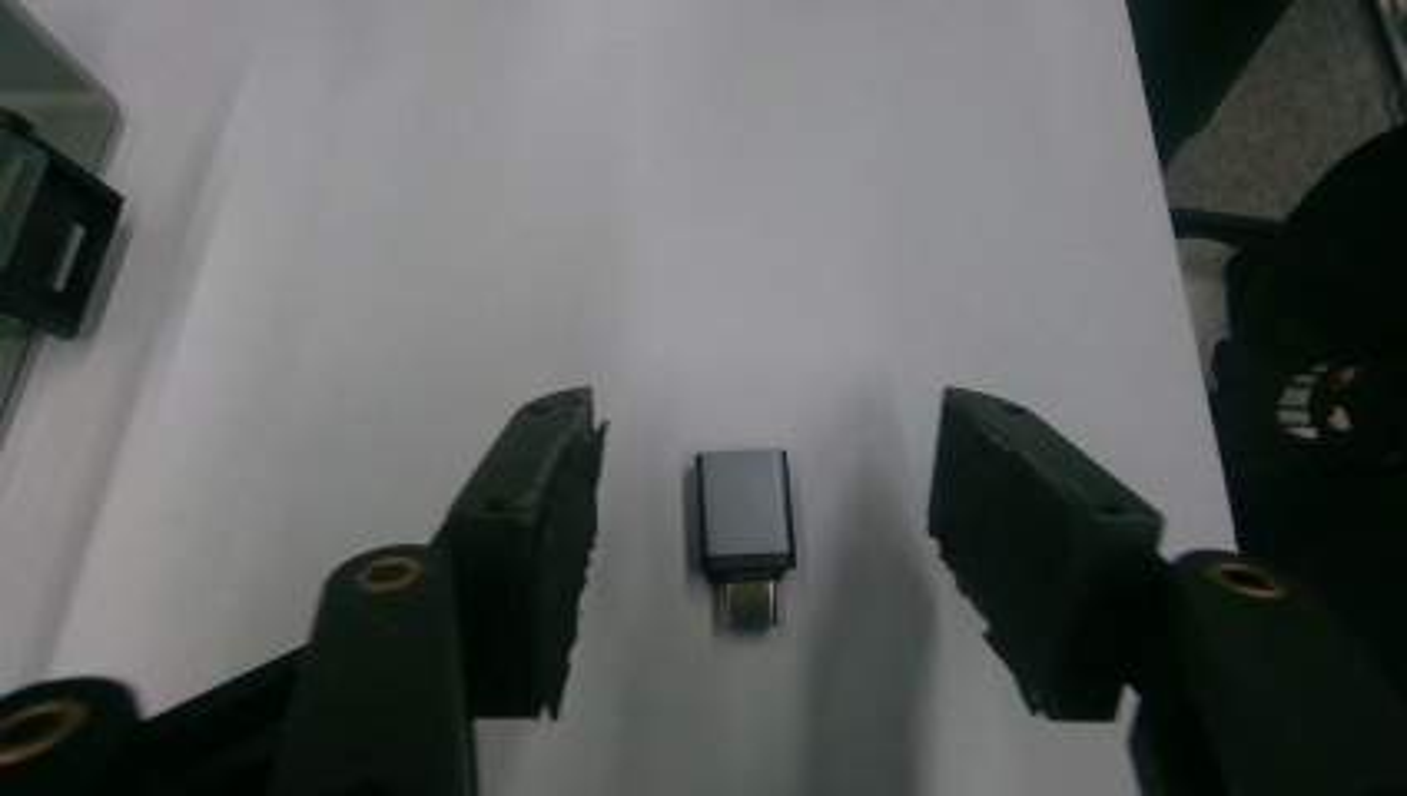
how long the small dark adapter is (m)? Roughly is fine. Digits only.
0.03
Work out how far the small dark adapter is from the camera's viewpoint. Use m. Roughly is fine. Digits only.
0.11
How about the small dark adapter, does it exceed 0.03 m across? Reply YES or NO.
NO
